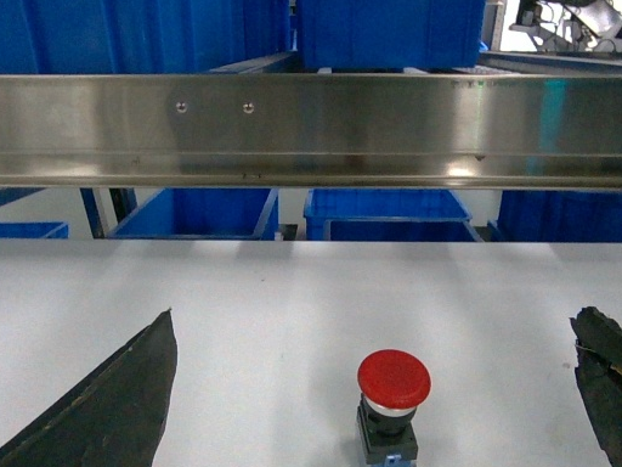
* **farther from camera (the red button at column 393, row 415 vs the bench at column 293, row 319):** The bench.
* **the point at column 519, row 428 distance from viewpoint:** 31 centimeters.
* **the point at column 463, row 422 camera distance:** 32 centimeters.
